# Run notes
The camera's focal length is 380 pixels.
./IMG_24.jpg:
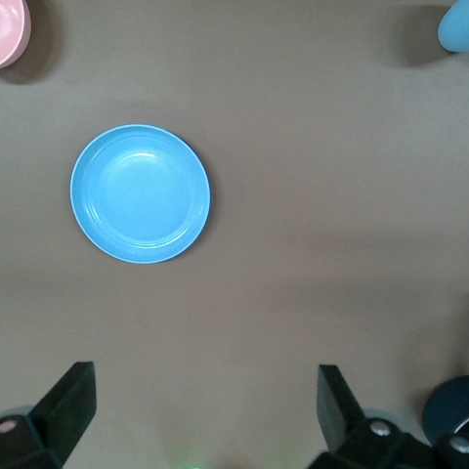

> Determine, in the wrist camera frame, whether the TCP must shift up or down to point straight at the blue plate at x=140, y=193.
The gripper, to aim squarely at the blue plate at x=140, y=193, must move in the image up.
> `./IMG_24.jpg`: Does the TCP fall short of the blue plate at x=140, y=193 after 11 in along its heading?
yes
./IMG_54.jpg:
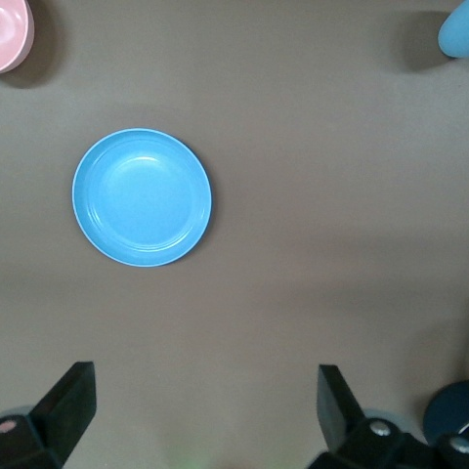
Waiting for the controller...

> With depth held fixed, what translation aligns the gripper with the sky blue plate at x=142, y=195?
Lining up the fingers on the sky blue plate at x=142, y=195 means moving them 4.8 in to the left and 2.9 in up.
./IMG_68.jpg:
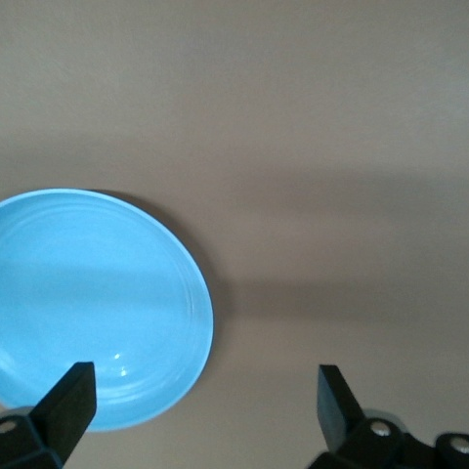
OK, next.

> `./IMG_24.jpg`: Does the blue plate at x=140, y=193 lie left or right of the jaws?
With respect to the fingers, the blue plate at x=140, y=193 is located on the left.
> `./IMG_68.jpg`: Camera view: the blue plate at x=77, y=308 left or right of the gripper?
Compared with the jaws, the blue plate at x=77, y=308 is off to the left.
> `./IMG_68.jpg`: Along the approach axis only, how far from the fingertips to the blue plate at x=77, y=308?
The blue plate at x=77, y=308 lies ahead of the gripper tips, along the gripper axis, by 5.1 in.
